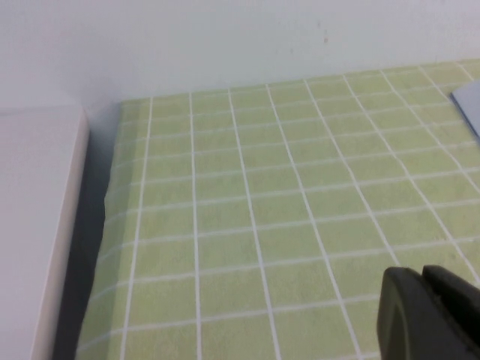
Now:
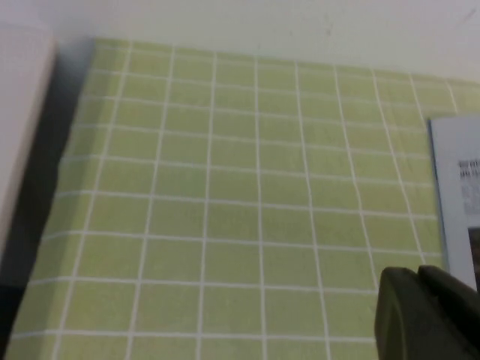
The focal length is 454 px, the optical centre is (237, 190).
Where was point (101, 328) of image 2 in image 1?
[167, 321]
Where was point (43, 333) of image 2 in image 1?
[109, 334]
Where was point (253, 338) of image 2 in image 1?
[329, 302]
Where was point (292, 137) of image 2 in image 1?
[319, 133]
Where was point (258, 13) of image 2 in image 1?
[258, 40]
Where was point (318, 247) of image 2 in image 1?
[374, 213]
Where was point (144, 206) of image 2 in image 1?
[188, 213]
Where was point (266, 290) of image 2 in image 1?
[331, 260]
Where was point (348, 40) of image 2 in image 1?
[348, 45]
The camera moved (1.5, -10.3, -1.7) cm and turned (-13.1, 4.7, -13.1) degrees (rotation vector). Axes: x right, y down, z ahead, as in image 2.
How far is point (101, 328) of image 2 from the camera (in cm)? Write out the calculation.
Same point in image 1: (167, 321)
Lens distortion: small
Corrected for the turn = (167, 321) rotated by (13.1, -4.7, 13.1) degrees = (116, 193)
Disparity in y = 193 - 328 = -135 px
Pixels from centre = 193 - 190 = 3 px
Depth = (focal length * move down - pixels from centre * move ahead) / disparity = (454 * (-10.3) - 3 * (-1.7)) / (-135) = (-4676.2 - (-5.1)) / (-135) = -4671.1 / (-135) = 34.6 cm
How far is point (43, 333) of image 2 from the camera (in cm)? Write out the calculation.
Same point in image 1: (109, 334)
Lens distortion: small
Corrected for the turn = (109, 334) rotated by (13.1, -4.7, 13.1) degrees = (56, 193)
Disparity in y = 193 - 333 = -140 px
Pixels from centre = 193 - 190 = 3 px
Depth = (focal length * move down - pixels from centre * move ahead) / disparity = (454 * (-10.3) - 3 * (-1.7)) / (-140) = (-4676.2 - (-5.1)) / (-140) = -4671.1 / (-140) = 33.4 cm
